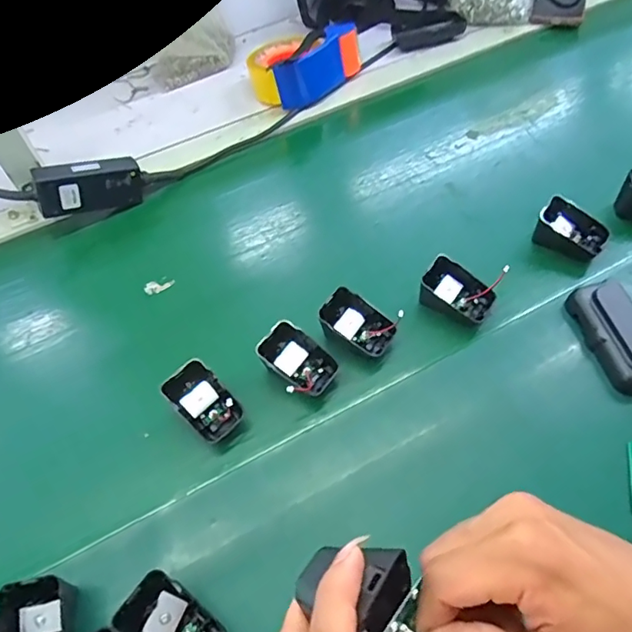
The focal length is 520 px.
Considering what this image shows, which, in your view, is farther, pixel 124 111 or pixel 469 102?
pixel 469 102

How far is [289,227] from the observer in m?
0.601

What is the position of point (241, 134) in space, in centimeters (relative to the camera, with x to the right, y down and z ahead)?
(-10.1, -24.7, 71.0)

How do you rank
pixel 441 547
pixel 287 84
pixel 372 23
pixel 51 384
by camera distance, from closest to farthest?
1. pixel 441 547
2. pixel 51 384
3. pixel 287 84
4. pixel 372 23

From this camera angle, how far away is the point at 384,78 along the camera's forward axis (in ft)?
2.590

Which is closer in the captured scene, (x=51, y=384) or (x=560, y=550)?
(x=560, y=550)

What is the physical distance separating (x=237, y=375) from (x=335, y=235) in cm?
19.0

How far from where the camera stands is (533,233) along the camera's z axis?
0.556 metres

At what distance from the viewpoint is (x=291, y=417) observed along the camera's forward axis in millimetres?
475

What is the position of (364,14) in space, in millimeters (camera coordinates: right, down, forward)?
(79, -494, 856)

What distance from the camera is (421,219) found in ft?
1.915

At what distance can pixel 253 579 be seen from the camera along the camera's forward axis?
0.389 meters

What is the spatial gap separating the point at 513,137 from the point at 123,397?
55.8 cm

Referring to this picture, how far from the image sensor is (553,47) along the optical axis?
33.83 inches

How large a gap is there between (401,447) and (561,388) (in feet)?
0.519

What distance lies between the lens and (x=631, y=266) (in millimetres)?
520

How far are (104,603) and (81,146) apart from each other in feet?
1.946

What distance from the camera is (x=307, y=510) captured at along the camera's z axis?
41.1 cm

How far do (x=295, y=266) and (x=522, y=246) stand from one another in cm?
24.4

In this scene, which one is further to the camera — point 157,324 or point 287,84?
point 287,84

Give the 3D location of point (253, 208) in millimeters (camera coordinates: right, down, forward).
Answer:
(-75, -129, 628)

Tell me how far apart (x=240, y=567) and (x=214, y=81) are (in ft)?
2.269

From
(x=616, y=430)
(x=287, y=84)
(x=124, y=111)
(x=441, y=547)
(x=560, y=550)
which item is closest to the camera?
(x=560, y=550)
